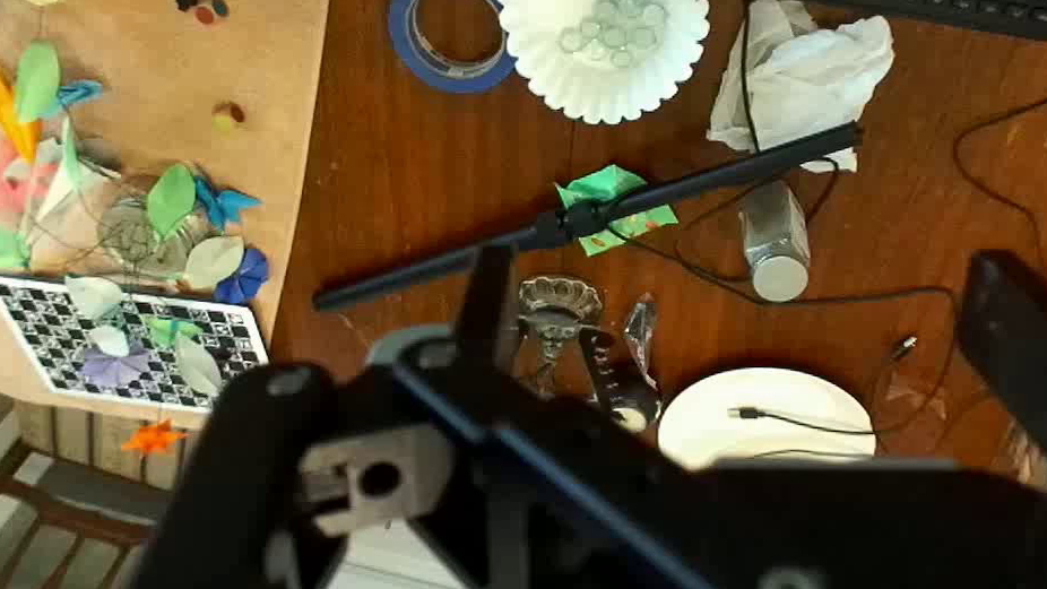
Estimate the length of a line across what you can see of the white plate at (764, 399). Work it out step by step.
Actual span: about 20.6 cm
Opposite edges: (659, 421), (866, 410)
Span in pixels = sqrt((866 - 659)^2 + (421 - 410)^2) = 207 px
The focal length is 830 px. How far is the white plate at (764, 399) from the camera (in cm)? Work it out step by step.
Distance from the camera = focal length * actual span / span in pixels = 830 * 20.6 / 207 = 82.6 cm
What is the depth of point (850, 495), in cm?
9.1
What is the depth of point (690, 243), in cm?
76.1
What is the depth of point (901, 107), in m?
0.67
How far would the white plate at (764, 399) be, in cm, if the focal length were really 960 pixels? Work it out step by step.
Distance from the camera = focal length * actual span / span in pixels = 960 * 20.6 / 207 = 95.5 cm
